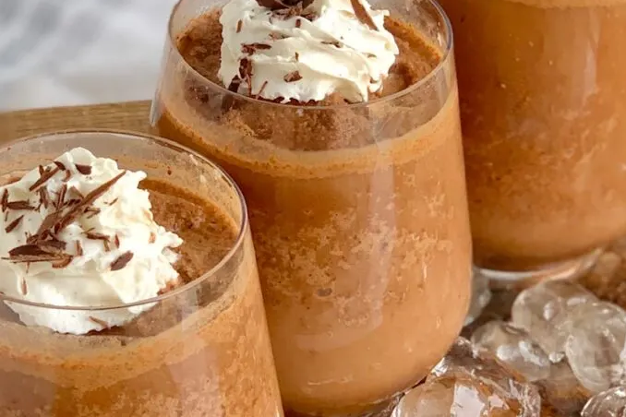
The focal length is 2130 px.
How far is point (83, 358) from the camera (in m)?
0.467
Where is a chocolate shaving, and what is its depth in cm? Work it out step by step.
Position in the image: (73, 209)
Edges: (32, 240), (124, 172)
Apparent size = sqrt((124 - 32)^2 + (240 - 172)^2) = 114 px
True size: about 2.6 cm
Depth = focal length * true size / apparent size = 2130 * 2.6 / 114 = 48.6 cm
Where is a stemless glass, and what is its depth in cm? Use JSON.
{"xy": [342, 208], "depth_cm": 53.2}
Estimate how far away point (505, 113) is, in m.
0.602
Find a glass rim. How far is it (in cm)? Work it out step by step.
Position in the image: (312, 105)
Edges: (167, 31), (451, 46)
Apparent size = sqrt((451 - 167)^2 + (46 - 31)^2) = 284 px
True size: about 7.2 cm
Depth = focal length * true size / apparent size = 2130 * 7.2 / 284 = 54.0 cm
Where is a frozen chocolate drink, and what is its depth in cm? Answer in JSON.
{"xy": [552, 33], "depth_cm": 58.8}
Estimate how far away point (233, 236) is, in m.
0.500
